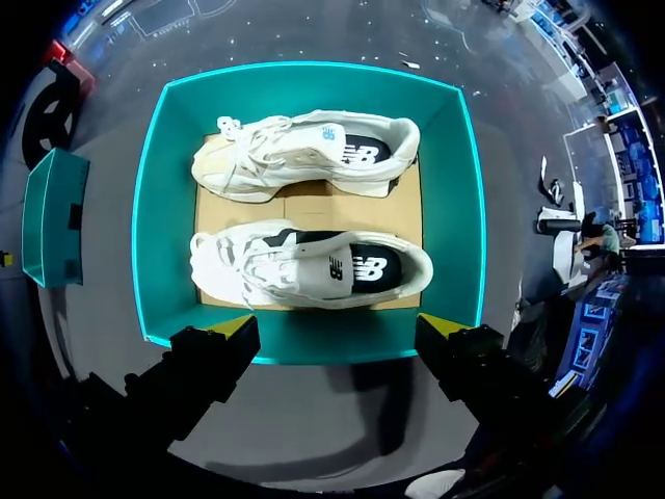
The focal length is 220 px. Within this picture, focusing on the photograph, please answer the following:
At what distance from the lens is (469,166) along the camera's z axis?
208 millimetres

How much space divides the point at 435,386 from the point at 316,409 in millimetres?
237

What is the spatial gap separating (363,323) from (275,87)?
30.9 centimetres

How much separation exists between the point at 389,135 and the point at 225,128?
20.0 centimetres

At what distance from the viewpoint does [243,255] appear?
0.729ft

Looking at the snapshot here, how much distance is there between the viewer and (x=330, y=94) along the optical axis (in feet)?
0.758

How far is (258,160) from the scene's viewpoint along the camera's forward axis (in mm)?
208

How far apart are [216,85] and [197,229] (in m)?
0.207

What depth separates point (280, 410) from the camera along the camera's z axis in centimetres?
29.9

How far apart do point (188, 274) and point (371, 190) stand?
0.290 meters

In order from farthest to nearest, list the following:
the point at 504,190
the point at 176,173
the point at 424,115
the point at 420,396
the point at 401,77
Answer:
1. the point at 504,190
2. the point at 420,396
3. the point at 424,115
4. the point at 176,173
5. the point at 401,77

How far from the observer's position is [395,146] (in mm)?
250

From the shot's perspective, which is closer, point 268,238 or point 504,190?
point 268,238

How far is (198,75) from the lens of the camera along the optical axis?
163 millimetres

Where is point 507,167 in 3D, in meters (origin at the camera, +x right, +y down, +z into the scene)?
(0.386, -0.162, 0.370)

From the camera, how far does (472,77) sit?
0.368m

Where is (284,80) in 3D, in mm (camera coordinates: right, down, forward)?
(-61, -182, 200)

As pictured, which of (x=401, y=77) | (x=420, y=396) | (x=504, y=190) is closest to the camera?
(x=401, y=77)

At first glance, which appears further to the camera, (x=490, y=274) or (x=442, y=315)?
(x=490, y=274)

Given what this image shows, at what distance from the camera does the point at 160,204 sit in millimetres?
196

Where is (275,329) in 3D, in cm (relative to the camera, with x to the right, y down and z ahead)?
(-7.2, 10.5, 23.6)

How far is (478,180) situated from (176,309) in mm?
394

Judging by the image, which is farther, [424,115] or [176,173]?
[424,115]
